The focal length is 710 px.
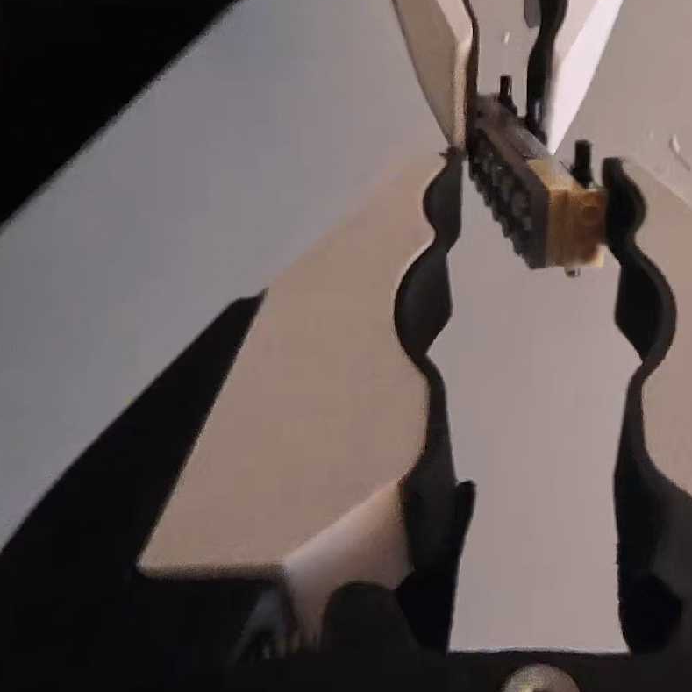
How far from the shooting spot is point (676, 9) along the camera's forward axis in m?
0.37

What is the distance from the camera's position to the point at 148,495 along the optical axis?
0.263 ft

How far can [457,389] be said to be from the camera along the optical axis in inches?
10.54

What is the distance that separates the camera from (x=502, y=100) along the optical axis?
164 mm

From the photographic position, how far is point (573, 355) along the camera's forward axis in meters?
0.28

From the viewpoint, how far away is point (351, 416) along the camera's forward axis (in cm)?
8.2

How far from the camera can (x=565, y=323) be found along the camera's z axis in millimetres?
287

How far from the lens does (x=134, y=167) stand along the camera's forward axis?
10.31 inches

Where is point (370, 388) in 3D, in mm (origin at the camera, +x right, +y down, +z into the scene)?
(4, 4, 85)

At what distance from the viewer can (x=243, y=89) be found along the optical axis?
0.28 metres
